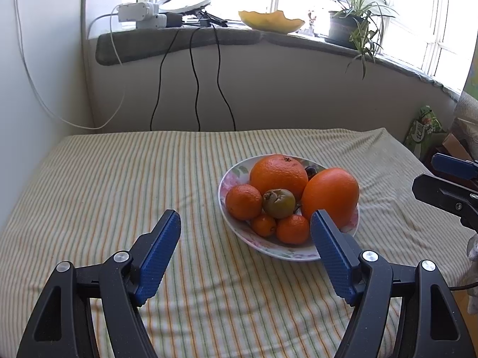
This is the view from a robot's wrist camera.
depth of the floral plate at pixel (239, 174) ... 11.6 inches.
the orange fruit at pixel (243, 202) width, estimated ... 1.4 inches.
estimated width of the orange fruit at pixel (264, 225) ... 0.9 inches.
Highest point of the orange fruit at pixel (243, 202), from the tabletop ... 2.3 inches.
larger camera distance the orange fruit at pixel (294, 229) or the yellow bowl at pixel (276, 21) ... The yellow bowl.
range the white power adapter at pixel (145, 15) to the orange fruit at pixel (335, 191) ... 21.1 inches.
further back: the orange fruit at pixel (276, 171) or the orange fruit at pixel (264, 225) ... The orange fruit at pixel (276, 171).
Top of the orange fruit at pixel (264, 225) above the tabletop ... 1.4 inches.
